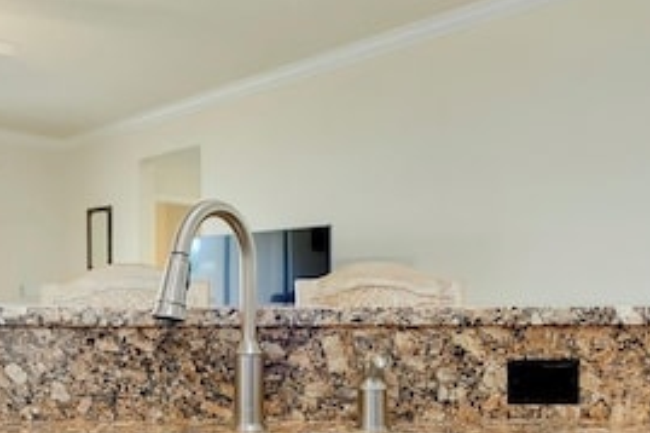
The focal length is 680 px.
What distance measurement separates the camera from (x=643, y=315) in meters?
1.13

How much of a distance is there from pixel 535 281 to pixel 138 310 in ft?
8.65

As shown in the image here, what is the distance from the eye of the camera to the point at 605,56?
332 cm

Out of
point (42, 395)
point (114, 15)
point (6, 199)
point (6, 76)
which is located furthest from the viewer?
point (6, 199)

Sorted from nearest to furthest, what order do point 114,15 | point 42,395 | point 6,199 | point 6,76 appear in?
point 42,395
point 114,15
point 6,76
point 6,199

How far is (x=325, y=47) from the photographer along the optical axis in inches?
168

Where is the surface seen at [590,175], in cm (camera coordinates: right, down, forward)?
(119, -16, 329)

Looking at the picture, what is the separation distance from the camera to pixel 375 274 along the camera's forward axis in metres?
2.29

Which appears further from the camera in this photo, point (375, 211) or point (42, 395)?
point (375, 211)

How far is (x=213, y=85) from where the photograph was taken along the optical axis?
16.2 ft

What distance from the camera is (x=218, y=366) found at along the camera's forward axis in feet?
3.66

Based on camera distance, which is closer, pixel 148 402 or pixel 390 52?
pixel 148 402

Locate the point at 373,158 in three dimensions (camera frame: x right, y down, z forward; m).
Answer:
(0.26, -0.32, 4.15)

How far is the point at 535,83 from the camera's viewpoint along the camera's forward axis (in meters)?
3.52

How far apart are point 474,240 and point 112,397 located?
2.79m

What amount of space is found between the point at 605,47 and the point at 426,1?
890mm

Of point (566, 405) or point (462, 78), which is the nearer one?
point (566, 405)

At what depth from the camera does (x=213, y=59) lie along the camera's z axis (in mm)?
4406

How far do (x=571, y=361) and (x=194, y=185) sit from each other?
225 inches

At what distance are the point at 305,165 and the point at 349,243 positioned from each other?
640mm

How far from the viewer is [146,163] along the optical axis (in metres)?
5.75

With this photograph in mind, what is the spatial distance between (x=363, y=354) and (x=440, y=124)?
2.89m

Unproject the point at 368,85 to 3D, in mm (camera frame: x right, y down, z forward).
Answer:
(234, -751, 4227)
